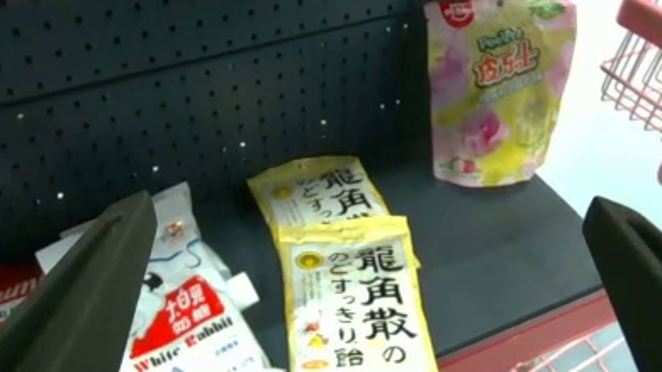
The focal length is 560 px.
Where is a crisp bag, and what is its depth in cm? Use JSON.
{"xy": [499, 36], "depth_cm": 58.1}
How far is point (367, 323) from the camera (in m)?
0.499
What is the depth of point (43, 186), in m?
0.556
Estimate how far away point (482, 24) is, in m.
0.575
